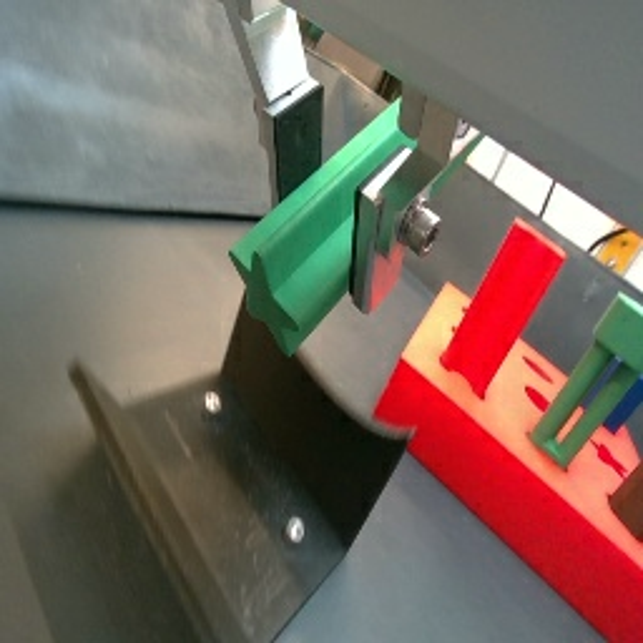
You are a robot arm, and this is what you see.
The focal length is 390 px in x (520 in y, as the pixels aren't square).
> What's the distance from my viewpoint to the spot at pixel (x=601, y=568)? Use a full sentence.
As far as I can tell, the spot at pixel (x=601, y=568) is 10.5 inches from the camera.
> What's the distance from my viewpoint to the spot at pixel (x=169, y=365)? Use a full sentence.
As far as I can tell, the spot at pixel (x=169, y=365) is 10.1 inches from the camera.
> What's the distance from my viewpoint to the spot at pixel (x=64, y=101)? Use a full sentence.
As far as I can tell, the spot at pixel (x=64, y=101) is 12.5 inches from the camera.
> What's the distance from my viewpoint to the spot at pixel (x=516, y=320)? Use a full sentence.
As far as I can tell, the spot at pixel (x=516, y=320) is 11.4 inches from the camera.
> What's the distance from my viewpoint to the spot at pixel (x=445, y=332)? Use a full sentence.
As far as I can tell, the spot at pixel (x=445, y=332) is 14.6 inches from the camera.
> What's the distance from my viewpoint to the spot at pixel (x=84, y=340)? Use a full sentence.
As far as I can tell, the spot at pixel (x=84, y=340) is 9.4 inches from the camera.
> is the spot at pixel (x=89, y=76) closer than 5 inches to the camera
no
